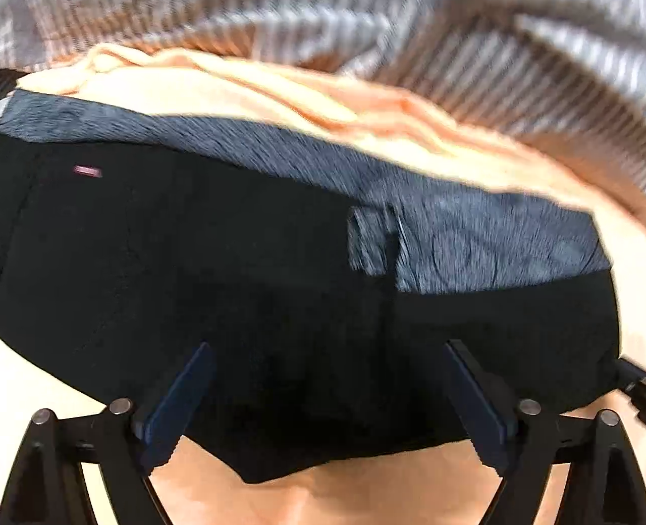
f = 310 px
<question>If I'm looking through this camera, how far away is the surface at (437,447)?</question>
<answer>18.1 centimetres</answer>
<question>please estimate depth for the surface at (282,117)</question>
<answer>23.6 centimetres</answer>
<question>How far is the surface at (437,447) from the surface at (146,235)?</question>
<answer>24.7 centimetres</answer>
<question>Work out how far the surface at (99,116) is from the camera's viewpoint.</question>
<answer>19.4 centimetres</answer>
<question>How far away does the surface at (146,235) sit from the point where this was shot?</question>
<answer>18.0 centimetres</answer>
